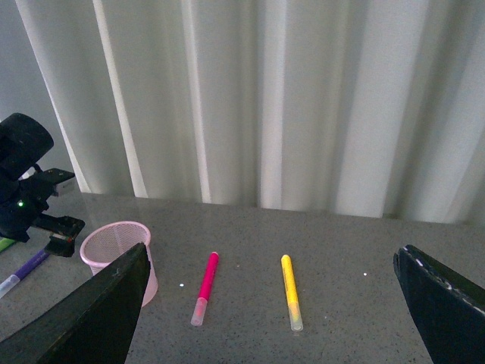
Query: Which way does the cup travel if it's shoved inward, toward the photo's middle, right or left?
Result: right
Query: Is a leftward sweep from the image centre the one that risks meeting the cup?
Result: yes
